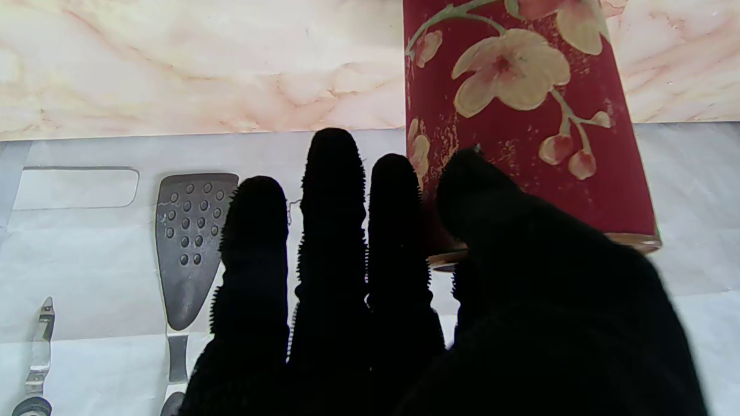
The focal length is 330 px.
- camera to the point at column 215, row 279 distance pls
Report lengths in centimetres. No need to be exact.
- 34 cm
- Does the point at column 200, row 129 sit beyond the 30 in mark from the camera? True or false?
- False
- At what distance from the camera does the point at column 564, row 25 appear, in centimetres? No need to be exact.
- 11 cm
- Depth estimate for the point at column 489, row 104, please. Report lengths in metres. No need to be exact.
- 0.11 m
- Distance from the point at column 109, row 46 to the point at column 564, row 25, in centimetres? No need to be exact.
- 28 cm
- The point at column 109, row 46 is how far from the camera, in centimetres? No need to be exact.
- 23 cm
